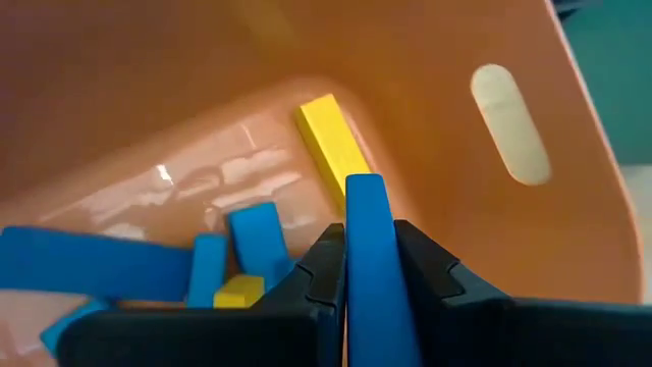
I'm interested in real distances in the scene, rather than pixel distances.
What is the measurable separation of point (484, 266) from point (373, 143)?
9.9 cm

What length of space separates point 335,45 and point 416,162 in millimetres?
84

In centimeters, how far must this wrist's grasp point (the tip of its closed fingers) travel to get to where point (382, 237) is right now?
2.2

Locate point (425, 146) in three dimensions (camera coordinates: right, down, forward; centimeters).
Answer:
(5.6, -2.4, 19.3)

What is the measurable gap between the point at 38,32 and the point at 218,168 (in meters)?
0.107

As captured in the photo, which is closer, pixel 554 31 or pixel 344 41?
pixel 554 31

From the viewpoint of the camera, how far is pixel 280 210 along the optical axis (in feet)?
0.626

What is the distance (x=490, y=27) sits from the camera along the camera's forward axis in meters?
0.135

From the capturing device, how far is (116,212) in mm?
155

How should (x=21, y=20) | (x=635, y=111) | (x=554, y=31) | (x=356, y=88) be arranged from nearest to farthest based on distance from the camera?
(x=21, y=20), (x=554, y=31), (x=356, y=88), (x=635, y=111)

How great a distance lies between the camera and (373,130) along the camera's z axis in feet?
0.704

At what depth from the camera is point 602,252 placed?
140 mm

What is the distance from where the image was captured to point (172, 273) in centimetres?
15.3

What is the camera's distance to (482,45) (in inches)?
5.57

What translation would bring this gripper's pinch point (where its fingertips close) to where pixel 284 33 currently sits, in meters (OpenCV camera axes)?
(-0.029, -0.083, 0.028)

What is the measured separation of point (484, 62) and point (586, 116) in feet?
0.150

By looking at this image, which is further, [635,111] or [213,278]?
[635,111]

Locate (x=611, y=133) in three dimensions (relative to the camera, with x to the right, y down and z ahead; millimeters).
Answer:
(257, -48, 296)

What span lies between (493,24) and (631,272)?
11.6cm

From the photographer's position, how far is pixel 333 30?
0.516 ft

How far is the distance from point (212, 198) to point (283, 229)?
0.043 meters

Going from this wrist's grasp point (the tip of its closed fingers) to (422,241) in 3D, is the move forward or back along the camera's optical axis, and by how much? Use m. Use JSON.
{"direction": "back", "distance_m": 0.021}

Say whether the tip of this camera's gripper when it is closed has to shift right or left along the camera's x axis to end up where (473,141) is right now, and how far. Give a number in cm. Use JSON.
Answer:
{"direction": "right", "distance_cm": 6.4}

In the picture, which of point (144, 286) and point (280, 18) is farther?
point (144, 286)

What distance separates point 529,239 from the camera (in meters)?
0.164

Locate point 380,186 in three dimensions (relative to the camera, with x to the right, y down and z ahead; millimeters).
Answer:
(17, 0, 106)

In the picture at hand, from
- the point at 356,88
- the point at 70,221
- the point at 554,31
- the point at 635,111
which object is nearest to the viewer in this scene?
the point at 554,31
